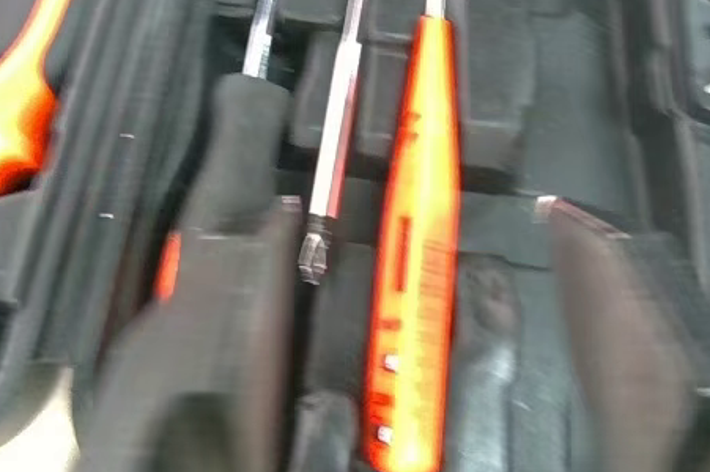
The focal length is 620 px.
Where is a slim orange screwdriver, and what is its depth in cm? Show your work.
Position in the image: (417, 254)
Edges: (383, 216), (459, 222)
Apparent size = √((459 − 383)² + (222 − 216)²) = 76 px
Physical size ≈ 1.7 cm
Distance = focal length × physical size ÷ apparent size = 620 × 1.7 ÷ 76 = 13.9 cm
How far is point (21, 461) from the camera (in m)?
0.133
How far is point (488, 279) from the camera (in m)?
0.138
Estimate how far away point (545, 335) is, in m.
0.148
